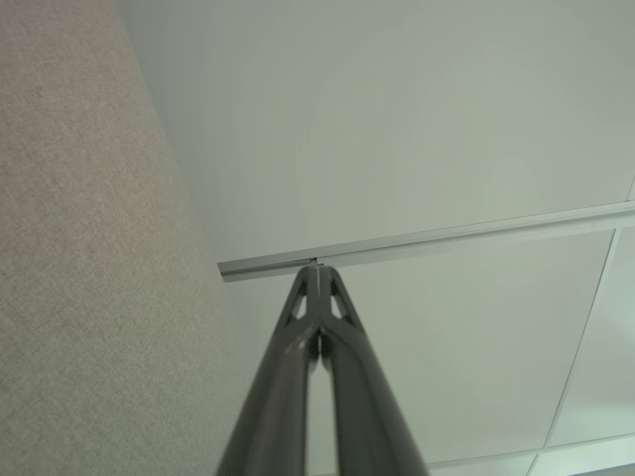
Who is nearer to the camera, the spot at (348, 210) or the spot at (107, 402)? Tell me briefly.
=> Should be the spot at (107, 402).
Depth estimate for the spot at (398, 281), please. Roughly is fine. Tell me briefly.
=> 847 mm.
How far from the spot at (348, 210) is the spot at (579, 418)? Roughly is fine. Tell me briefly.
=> Just about 1195 mm.
